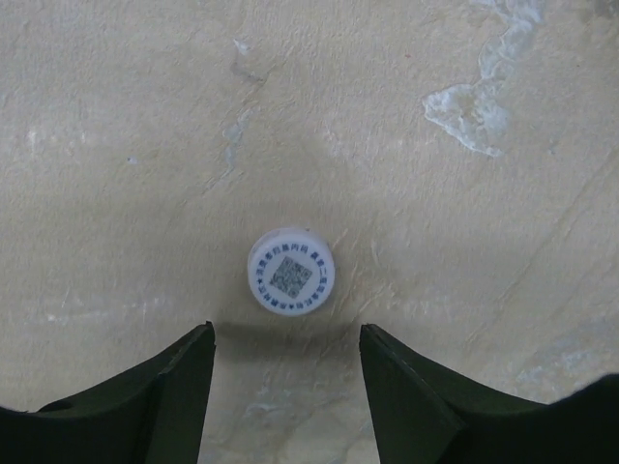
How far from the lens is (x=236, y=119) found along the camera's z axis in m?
0.141

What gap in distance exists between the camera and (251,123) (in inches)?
5.60

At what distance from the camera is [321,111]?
143 millimetres

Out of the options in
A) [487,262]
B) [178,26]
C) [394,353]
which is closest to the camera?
[394,353]

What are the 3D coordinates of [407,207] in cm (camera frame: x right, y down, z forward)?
(3.5, -0.9, 15.2)

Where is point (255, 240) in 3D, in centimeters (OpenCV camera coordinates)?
(-2.0, 0.3, 15.1)

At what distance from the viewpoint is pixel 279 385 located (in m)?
0.164

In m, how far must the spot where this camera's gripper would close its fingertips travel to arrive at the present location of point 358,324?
0.031

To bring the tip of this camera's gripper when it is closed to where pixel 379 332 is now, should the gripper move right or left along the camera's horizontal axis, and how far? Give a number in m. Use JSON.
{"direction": "right", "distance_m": 0.031}

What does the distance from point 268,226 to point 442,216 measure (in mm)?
63

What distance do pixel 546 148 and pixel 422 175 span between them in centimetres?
4.5

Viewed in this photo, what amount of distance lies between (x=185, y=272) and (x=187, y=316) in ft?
0.057

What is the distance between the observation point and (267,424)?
0.168 meters

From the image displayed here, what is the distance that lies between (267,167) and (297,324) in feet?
0.196

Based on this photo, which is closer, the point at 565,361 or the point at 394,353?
the point at 394,353

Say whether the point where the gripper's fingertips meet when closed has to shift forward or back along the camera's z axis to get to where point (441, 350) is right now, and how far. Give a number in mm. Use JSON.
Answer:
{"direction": "forward", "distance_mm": 20}

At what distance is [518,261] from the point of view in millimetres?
160

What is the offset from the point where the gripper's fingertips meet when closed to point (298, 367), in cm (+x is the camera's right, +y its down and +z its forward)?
(0.3, 1.5, 1.7)

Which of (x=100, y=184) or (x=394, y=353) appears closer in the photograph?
(x=394, y=353)

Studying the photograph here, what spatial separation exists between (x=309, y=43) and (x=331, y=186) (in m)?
0.048

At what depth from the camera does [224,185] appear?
0.146 metres

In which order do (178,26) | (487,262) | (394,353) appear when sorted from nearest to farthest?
1. (394,353)
2. (178,26)
3. (487,262)

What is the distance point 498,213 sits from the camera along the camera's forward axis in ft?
0.509

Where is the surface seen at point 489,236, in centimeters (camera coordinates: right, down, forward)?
(6.6, 0.2, 15.7)

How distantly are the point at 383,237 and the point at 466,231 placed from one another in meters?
0.031

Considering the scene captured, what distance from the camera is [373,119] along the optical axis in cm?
14.5
